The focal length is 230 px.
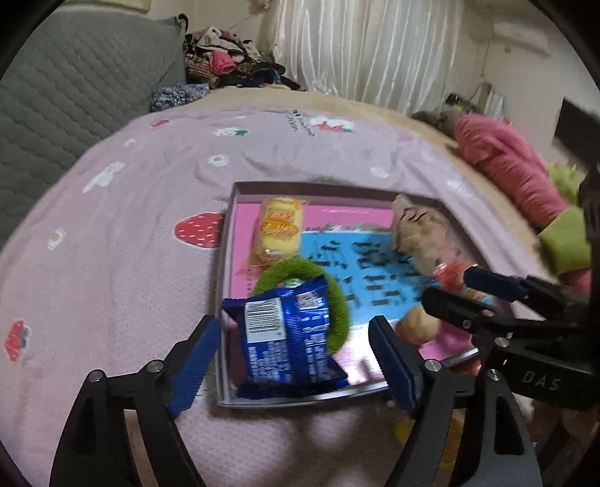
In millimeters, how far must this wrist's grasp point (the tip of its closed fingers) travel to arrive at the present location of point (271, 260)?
79

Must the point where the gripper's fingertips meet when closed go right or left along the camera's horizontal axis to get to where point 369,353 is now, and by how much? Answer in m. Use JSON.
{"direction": "right", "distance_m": 0.059}

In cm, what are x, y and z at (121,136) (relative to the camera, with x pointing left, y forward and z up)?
(42.7, 38.6, 29.2)

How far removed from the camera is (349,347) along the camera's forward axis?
0.169m

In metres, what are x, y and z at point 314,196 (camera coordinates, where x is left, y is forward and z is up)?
(-0.021, 0.280, 0.074)

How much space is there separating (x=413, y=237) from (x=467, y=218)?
0.237 meters

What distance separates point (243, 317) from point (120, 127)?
2.796 feet

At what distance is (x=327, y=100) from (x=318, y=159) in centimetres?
88.8

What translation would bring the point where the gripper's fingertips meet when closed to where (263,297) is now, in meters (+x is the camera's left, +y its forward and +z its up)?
(0.020, 0.013, 0.009)

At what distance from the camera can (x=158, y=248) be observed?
0.206 m

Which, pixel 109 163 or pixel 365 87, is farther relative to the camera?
pixel 365 87

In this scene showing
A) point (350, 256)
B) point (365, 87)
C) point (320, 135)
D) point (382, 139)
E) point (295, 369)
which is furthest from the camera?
point (365, 87)

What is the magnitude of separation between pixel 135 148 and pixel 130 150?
0.012m

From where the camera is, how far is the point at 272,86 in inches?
51.72

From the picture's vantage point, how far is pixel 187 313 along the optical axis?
170 millimetres

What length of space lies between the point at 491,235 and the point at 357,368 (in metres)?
0.373

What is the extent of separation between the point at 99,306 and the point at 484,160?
1.049 meters

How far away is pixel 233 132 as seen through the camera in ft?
1.393

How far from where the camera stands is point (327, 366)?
12.6 centimetres

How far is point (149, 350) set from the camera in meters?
0.140

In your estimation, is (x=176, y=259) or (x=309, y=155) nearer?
(x=176, y=259)

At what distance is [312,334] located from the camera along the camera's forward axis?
13.0 centimetres

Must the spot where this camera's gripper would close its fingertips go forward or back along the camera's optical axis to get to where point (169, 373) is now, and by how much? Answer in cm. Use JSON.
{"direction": "back", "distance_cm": 6.6}

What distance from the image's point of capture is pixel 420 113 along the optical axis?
4.115 ft

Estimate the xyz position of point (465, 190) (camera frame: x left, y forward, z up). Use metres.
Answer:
(-0.399, 0.425, 0.156)

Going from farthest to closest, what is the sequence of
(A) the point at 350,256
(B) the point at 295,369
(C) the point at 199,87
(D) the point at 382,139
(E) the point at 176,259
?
(C) the point at 199,87
(D) the point at 382,139
(A) the point at 350,256
(E) the point at 176,259
(B) the point at 295,369

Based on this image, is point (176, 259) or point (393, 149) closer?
point (176, 259)
